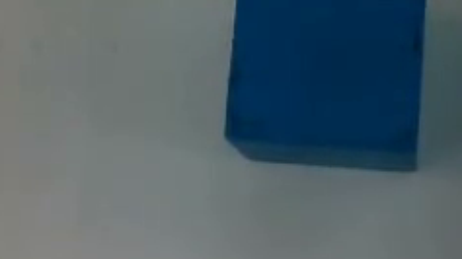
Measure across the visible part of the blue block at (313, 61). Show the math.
Real size ~ 5.0 cm
Opposite edges: (232, 56), (422, 69)
Size in pixels = sqrt((422 - 232)**2 + (69 - 56)**2) = 190 px
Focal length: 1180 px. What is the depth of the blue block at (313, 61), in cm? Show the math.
Distance = focal length * real size / size in pixels = 1180 * 5.0 / 190 = 31.1 cm
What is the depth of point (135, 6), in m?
0.366
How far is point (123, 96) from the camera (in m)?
0.360
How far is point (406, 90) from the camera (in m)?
0.304
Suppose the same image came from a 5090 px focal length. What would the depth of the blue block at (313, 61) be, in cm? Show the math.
Distance = focal length * real size / size in pixels = 5090 * 5.0 / 190 = 133.9 cm
